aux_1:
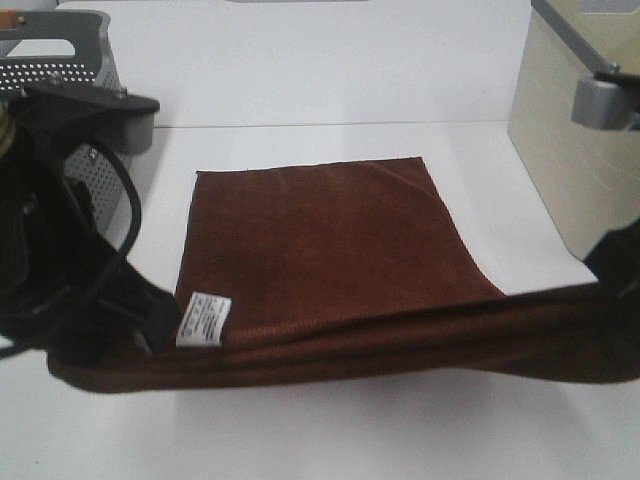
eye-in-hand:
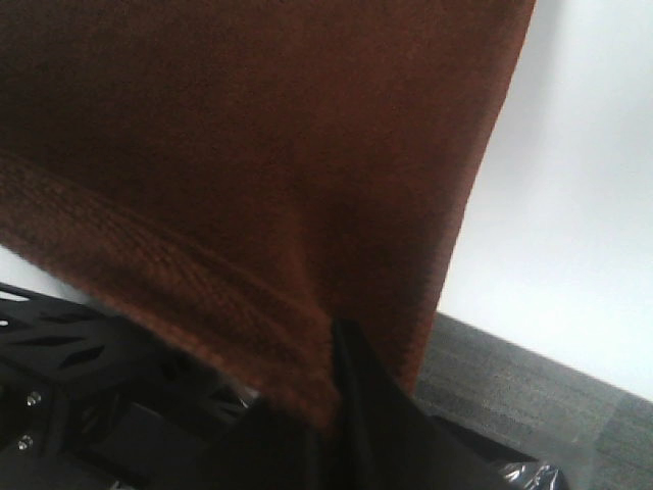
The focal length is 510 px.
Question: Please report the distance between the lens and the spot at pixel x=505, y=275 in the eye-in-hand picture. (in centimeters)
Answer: 29.0 cm

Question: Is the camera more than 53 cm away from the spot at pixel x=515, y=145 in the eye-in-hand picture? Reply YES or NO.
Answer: NO

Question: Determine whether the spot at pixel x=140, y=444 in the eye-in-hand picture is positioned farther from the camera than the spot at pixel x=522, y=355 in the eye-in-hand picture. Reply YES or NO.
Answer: YES

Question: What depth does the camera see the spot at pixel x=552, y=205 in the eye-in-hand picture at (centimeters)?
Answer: 27.3 cm

